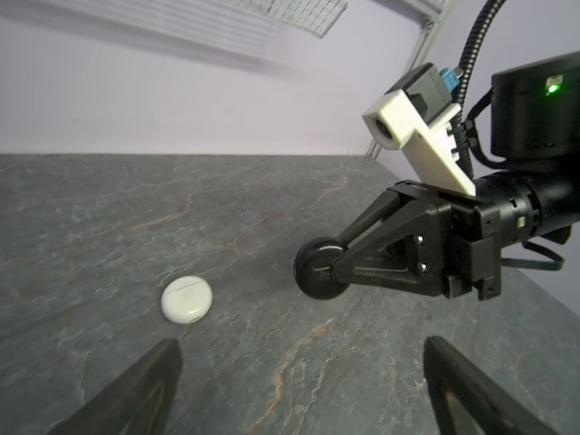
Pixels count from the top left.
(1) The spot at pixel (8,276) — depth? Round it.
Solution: 25 cm
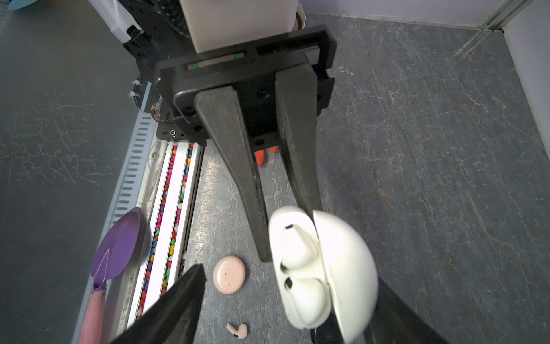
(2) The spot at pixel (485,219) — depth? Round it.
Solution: 36 cm
